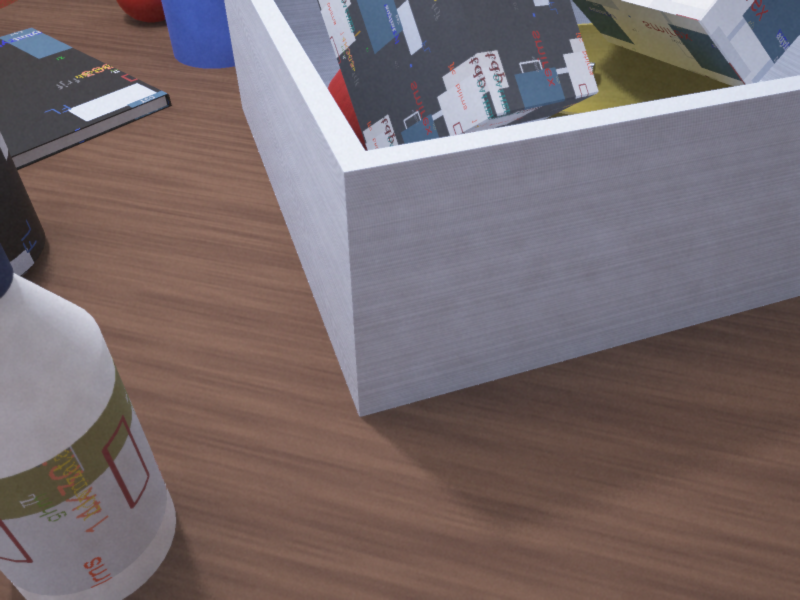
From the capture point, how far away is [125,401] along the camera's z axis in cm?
20.3

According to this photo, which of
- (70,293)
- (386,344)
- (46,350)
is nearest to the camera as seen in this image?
(46,350)

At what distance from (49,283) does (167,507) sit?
0.17 meters

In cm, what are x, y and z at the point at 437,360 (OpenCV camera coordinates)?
(1.6, 2.5, 27.8)

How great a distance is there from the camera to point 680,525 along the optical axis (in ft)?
0.81

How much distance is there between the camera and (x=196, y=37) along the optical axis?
1.737ft

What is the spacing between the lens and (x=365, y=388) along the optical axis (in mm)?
274

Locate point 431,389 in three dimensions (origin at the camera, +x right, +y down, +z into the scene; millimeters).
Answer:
(14, 39, 289)

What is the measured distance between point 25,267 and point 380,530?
0.23 metres

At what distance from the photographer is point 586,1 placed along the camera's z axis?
42.1 centimetres

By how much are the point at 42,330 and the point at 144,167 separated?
0.945 ft

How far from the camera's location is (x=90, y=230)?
38.3cm

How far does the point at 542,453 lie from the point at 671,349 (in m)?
0.09

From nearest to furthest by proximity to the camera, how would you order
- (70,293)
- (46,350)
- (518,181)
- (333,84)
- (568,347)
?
(46,350)
(518,181)
(568,347)
(70,293)
(333,84)

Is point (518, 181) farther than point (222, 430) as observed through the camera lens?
No

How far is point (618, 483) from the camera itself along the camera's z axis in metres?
0.26

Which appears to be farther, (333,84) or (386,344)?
(333,84)

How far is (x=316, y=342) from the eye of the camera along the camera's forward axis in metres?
0.32

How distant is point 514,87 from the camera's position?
274 mm

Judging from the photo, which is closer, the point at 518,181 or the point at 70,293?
the point at 518,181

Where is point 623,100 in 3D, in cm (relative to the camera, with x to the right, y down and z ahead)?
(15.4, -13.8, 46.2)

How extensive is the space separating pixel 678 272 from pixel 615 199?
65mm
